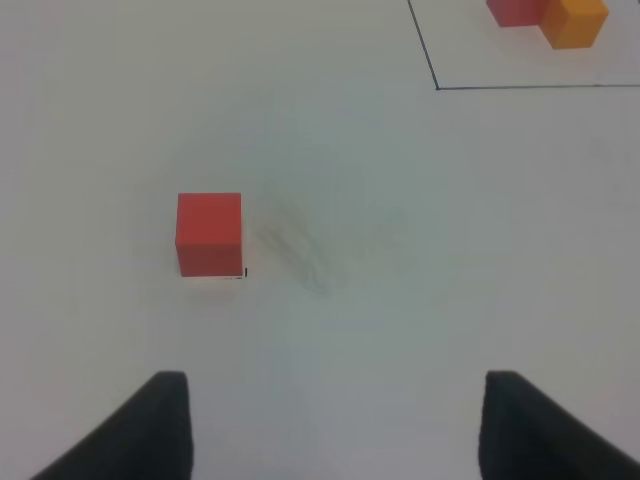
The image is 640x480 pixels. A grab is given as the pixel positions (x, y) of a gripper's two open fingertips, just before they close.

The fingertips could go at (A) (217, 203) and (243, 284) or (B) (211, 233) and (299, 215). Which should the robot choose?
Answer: A

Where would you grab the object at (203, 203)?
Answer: [[164, 244], [260, 243]]

